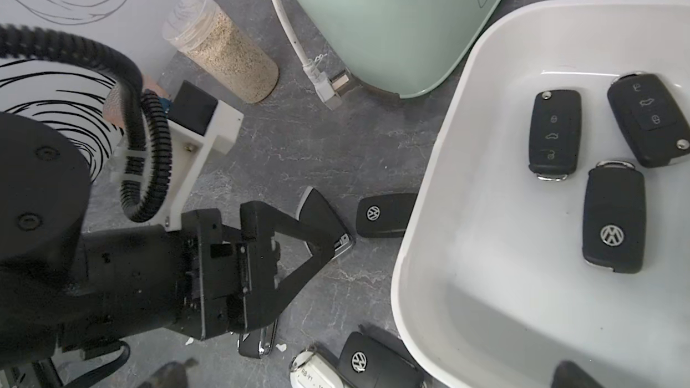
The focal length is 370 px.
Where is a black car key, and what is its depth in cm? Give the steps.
Location: (653, 124)
Edge pixels: (628, 75), (671, 160)
Size in the image = √((671 − 628)² + (160 − 75)²) = 95 px
Real size ≈ 6.4 cm
Distance = focal length × real size / size in the image = 370 × 6.4 / 95 = 24.9 cm
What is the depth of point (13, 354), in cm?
16.5
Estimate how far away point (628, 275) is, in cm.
23.4
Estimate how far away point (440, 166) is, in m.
0.261
